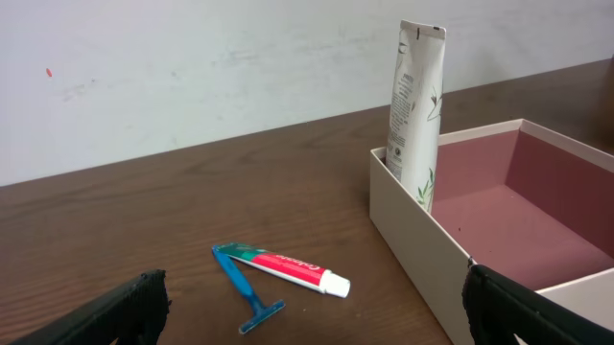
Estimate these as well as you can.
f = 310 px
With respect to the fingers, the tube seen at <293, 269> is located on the left.
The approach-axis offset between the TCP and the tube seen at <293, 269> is 0.154 m.
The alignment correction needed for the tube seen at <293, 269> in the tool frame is 0.015 m left and 0.140 m down.
